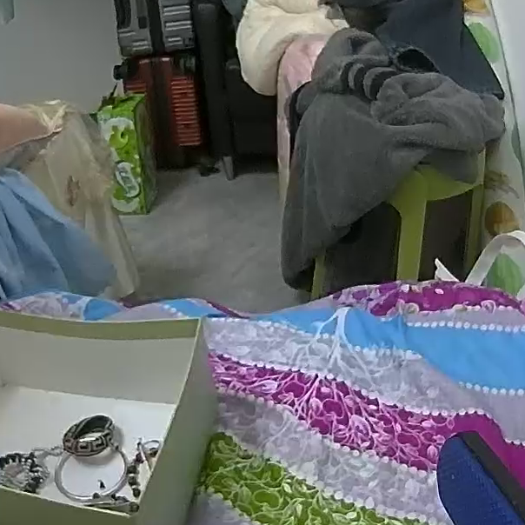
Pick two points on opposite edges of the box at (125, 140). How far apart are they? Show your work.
True span ~ 36.9 cm
Edges: (120, 95), (134, 213)
Apparent span = sqrt((134 - 120)**2 + (213 - 95)**2) = 119 px
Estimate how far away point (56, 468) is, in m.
0.434
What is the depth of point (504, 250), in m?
0.764
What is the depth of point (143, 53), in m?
1.626
